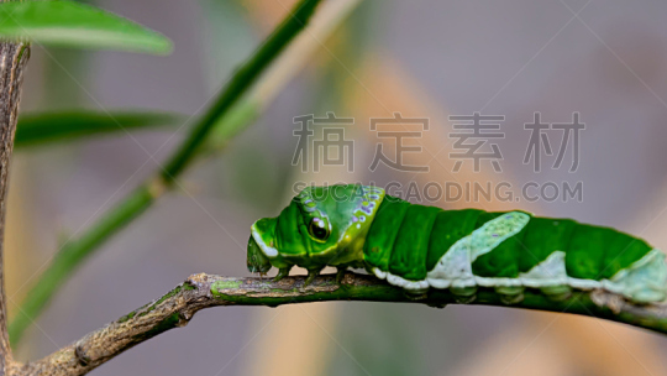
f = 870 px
[request] Report the depth value at the caterpillar body segment seen at [452, 247].
A: 25.3 centimeters
B: 9.4 centimeters
C: 15.4 centimeters
[reply] B: 9.4 centimeters
[request] Find the depth of the green leaf seen at [85, 125].
A: 9.2 centimeters
B: 15.4 centimeters
C: 5.5 centimeters
[reply] A: 9.2 centimeters
